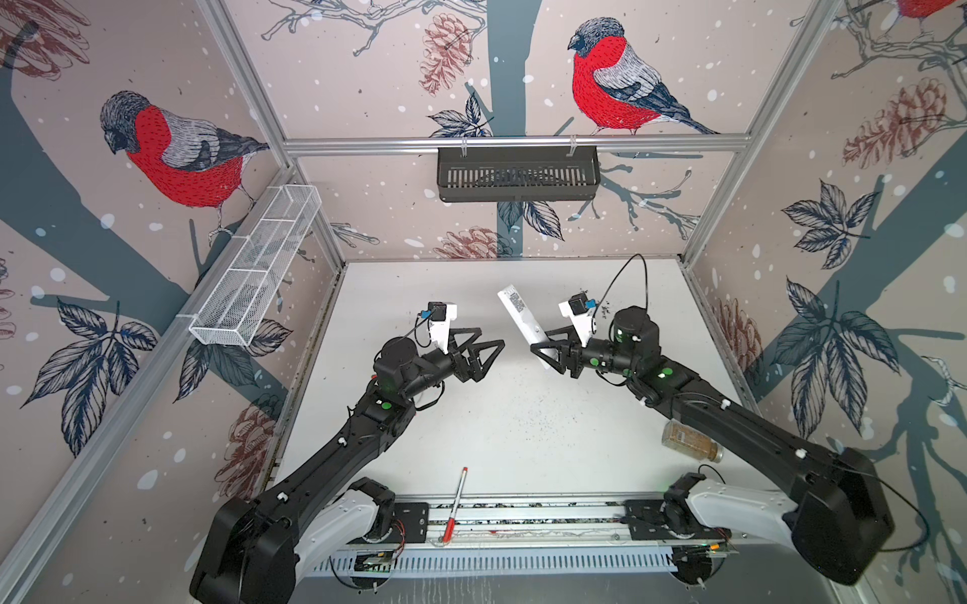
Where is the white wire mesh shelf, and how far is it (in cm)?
(272, 233), 88.3 cm
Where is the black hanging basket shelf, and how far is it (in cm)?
(465, 174), 97.7 cm
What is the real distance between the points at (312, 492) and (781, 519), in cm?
60.0
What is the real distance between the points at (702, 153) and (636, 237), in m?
0.318
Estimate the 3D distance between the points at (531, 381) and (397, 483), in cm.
39.4
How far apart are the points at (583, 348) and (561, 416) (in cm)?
29.8
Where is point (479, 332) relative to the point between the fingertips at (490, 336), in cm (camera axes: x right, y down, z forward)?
-2.4, -0.3, 4.4
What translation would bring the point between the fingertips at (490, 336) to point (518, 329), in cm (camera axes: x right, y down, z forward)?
5.5, -1.5, -0.6
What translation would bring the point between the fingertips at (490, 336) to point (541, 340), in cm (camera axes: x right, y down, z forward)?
10.2, 0.7, 0.0
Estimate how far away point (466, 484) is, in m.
0.798
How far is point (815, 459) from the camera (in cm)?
43.2
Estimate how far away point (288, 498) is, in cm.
44.2
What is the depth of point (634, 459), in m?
0.829
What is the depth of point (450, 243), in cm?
125.7
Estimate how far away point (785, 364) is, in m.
0.843
